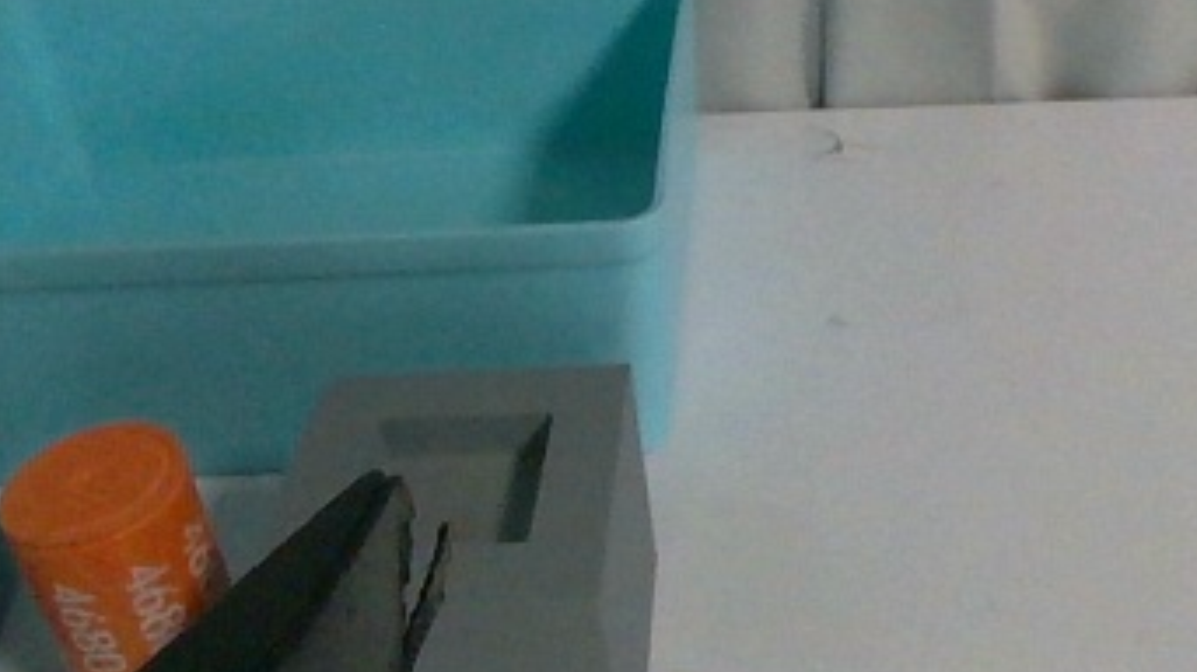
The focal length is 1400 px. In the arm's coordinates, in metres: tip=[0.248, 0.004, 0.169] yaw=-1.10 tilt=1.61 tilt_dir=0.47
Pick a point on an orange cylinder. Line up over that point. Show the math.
Orange cylinder: pixel (99, 512)
Going straight down, the gripper lands: below the image
Error right in the image ≈ -0.196 m
Error up in the image ≈ 0.194 m
Image right, in the arm's axes = (cos(yaw), sin(yaw)) = (cos(-1.10), sin(-1.10)) = (0.454, -0.891)
Image up, in the arm's axes = (-sin(yaw), cos(yaw)) = (0.891, 0.454)
Move = error right · image right + error up · image up = -0.196 · (0.454, -0.891) + 0.194 · (0.891, 0.454) = (0.084, 0.263) m
New position = tip + move = (0.248, 0.004) + (0.084, 0.263) = (0.332, 0.267) m
Length of the move = √(0.084² + 0.263²) = 0.276 m
Already lined up (within 0.02 m)? 0.276 ≥ 0.02, so no
